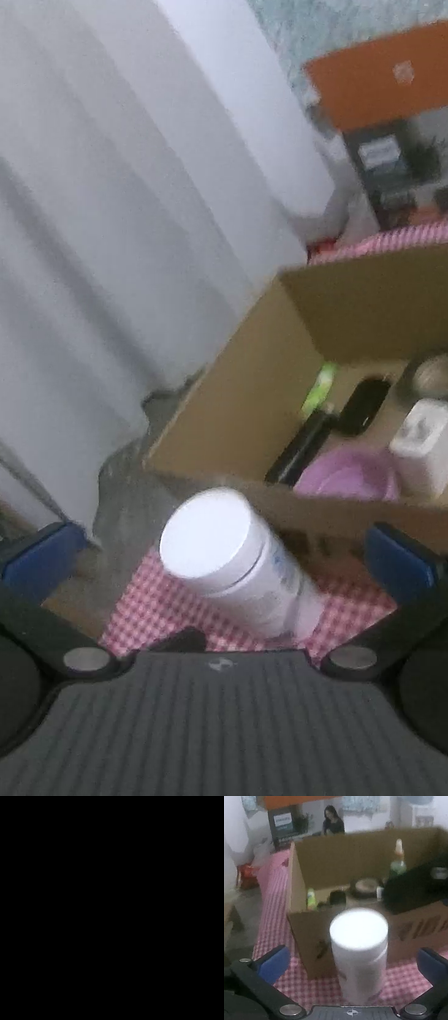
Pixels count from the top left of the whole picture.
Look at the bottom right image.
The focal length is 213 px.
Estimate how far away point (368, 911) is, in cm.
20.1
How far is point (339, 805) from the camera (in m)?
1.150
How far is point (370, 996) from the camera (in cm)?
20.6
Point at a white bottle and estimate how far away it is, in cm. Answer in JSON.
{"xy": [358, 953], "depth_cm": 16.5}
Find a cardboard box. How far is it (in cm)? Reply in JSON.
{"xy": [446, 927], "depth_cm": 26.2}
